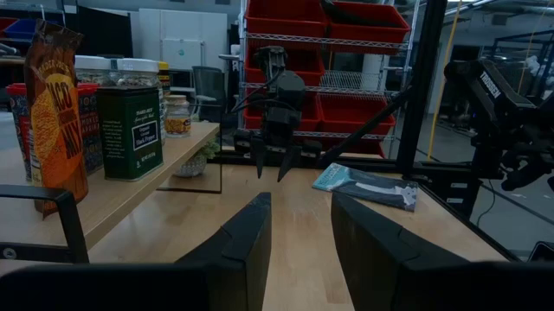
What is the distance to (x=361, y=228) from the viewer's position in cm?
7.7

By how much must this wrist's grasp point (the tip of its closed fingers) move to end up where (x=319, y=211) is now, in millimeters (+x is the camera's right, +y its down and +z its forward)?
(66, 80, 415)

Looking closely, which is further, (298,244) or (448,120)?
(448,120)

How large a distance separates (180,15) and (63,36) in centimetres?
498.0

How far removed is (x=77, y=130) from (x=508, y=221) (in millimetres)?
2928

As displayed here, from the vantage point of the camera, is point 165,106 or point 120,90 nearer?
point 120,90

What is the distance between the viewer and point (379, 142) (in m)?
2.162

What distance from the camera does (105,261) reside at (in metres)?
0.352

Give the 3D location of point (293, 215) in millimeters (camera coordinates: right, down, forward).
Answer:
(25, 103, 503)

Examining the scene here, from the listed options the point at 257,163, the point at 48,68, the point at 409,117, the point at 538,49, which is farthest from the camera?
the point at 538,49

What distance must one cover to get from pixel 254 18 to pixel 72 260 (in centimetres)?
166.3

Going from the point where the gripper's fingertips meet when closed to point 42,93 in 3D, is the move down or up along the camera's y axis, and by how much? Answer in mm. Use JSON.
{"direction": "up", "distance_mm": 60}

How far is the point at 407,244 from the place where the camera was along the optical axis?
0.216 ft

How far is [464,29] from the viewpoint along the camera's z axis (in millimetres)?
4339

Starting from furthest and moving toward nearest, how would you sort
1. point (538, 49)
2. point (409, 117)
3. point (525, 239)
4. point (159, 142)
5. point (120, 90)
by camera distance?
point (538, 49) → point (525, 239) → point (409, 117) → point (159, 142) → point (120, 90)

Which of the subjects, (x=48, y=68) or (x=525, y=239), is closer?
(x=48, y=68)

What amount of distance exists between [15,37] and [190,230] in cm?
510.5

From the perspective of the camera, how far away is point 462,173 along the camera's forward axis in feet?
2.551

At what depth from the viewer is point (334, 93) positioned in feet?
6.984

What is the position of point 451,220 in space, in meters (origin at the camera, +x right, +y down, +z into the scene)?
(0.322, 0.117, 0.520)

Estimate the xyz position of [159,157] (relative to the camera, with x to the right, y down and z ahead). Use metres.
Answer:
(-0.123, -0.001, 0.287)

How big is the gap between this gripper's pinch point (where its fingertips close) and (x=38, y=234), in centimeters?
16.7

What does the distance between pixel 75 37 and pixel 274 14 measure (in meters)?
1.778

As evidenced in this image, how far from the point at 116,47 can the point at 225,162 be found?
4.499 metres

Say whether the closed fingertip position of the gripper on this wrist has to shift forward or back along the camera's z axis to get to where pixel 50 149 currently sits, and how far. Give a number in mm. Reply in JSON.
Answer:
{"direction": "forward", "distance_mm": 73}

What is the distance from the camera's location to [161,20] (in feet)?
14.572

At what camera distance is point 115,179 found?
252 mm
